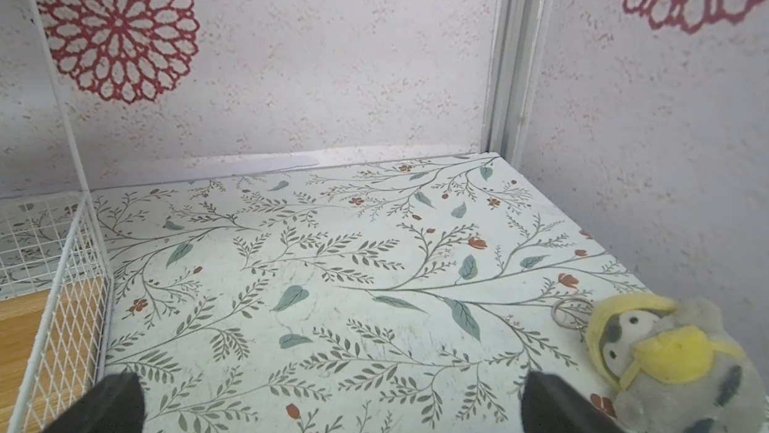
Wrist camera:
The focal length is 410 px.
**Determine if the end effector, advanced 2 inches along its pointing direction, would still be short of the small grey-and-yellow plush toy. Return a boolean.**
true

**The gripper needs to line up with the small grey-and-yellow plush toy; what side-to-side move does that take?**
right 6.6 inches

